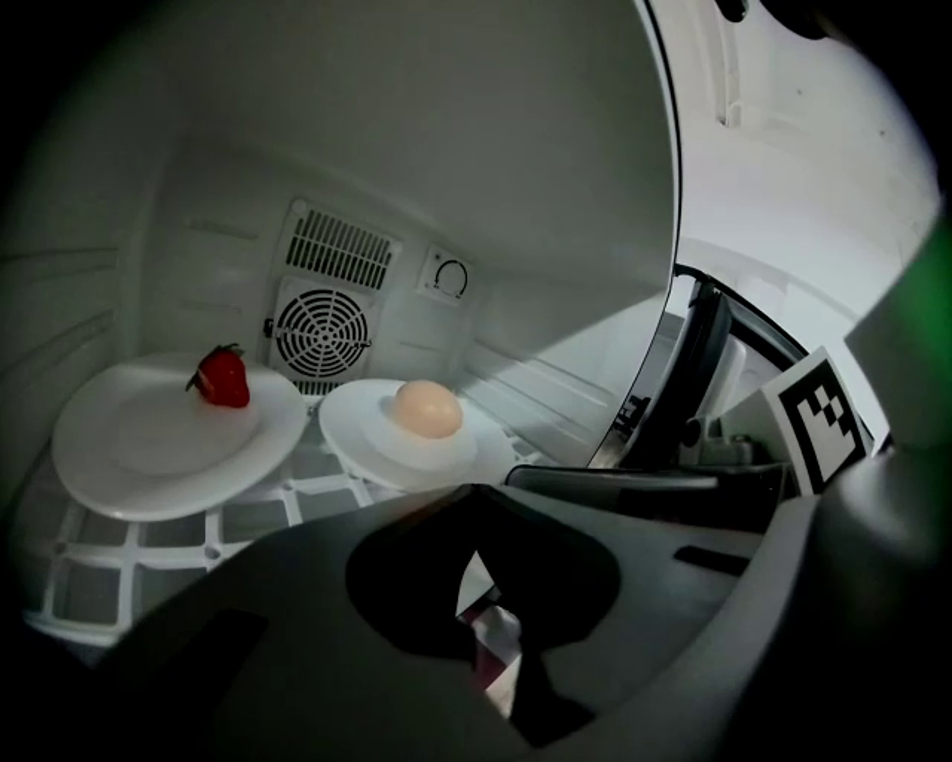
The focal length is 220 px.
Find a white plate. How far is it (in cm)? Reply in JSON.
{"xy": [365, 451], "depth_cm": 12.8}
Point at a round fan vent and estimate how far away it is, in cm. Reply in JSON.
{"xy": [322, 326], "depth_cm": 16.6}
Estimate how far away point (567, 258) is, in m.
0.17
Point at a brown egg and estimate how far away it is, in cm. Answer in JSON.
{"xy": [427, 408], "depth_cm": 15.9}
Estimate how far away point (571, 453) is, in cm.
20.3
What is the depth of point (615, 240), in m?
0.12
